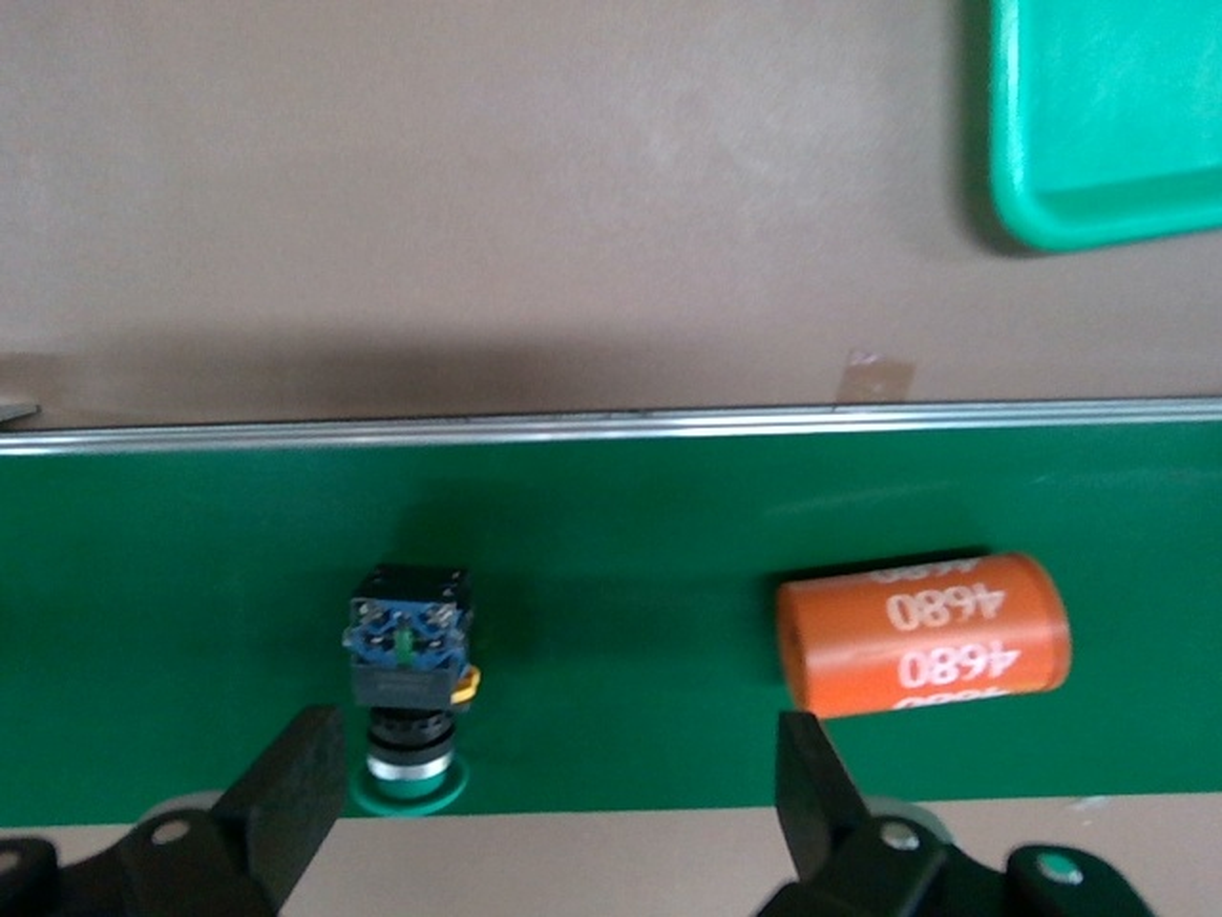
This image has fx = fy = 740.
Estimate the actual length of the orange numbered cylinder at pixel (923, 637).
a) 93 millimetres
b) 149 millimetres
-> a)
Does the orange numbered cylinder at pixel (923, 637) measure wider than 90 millimetres across?
a) No
b) Yes
-> a)
how far between the orange numbered cylinder at pixel (923, 637) and the green-capped button at pixel (407, 656)
a) 39 millimetres
b) 63 millimetres
c) 101 millimetres
d) 164 millimetres
-> d)
Give the depth of the green-capped button at pixel (407, 656) relative to the camera.
a) 232 millimetres
b) 112 millimetres
c) 478 millimetres
-> a)
